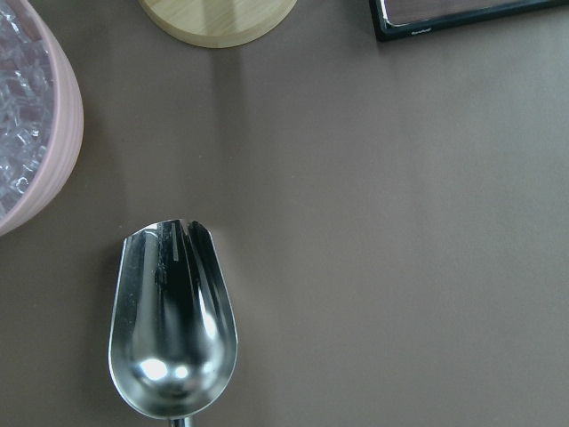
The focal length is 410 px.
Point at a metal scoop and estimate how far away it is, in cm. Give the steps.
Position in the image: (172, 342)
Endpoints: (112, 317), (234, 328)
Size in pixels = sqrt((234 - 112)^2 + (328 - 317)^2) = 122 px
Real size ≈ 9.4 cm
Distance = focal length * real size / size in pixels = 410 * 9.4 / 122 = 31.6 cm
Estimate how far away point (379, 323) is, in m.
0.339
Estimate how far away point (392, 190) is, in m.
0.340
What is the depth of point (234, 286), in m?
0.344
